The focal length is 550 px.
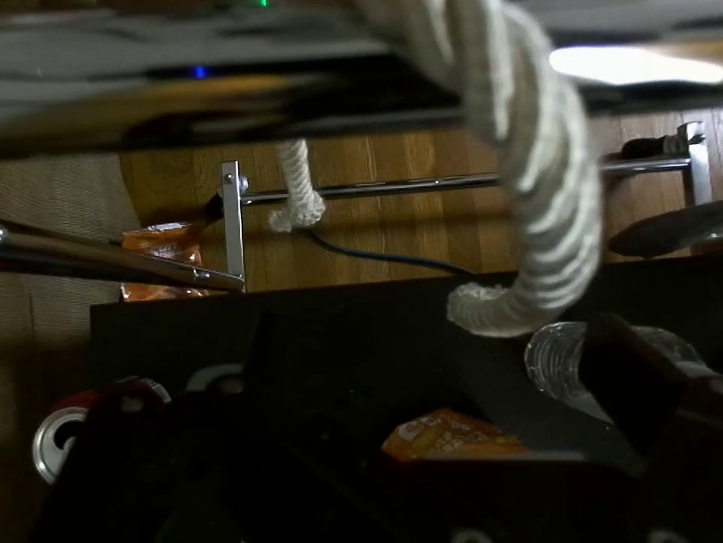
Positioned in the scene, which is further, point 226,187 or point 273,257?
point 273,257

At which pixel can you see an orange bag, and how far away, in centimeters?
[449, 434], 41.8 centimeters

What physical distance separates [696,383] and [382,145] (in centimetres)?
85.8

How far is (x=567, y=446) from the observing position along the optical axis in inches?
19.22

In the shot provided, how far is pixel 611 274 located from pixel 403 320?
18.7cm

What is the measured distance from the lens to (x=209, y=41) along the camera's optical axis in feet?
0.257

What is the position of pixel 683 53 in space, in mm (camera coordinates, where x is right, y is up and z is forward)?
(47, 32, 84)

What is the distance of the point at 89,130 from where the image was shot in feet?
0.264

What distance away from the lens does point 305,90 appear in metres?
0.082

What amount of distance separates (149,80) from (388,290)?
1.365 ft

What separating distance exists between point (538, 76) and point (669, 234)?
0.491 m

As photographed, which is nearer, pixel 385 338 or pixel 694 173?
pixel 385 338

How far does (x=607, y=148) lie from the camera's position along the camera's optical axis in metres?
0.957

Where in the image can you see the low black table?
(370, 331)

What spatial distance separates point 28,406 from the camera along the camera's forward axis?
554 mm

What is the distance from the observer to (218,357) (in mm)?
474

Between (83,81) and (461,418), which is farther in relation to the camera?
(461,418)

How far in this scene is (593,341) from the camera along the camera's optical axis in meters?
0.157

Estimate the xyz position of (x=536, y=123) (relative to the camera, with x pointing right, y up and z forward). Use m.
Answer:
(0.023, 0.020, 0.076)
